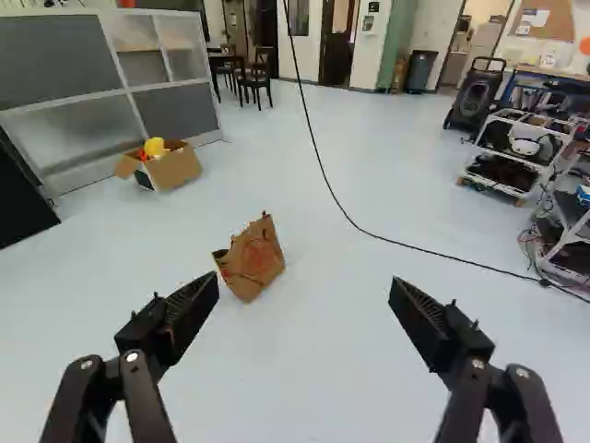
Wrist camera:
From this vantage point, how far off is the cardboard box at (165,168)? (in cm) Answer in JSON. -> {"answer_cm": 193.5}
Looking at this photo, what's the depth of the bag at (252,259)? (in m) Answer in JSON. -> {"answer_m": 1.137}
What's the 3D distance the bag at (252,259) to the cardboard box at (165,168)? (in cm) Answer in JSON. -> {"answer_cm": 141.7}
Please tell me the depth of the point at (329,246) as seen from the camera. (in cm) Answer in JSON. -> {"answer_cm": 150.9}
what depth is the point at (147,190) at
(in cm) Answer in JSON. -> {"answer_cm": 204.1}
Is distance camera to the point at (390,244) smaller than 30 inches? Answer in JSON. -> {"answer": false}
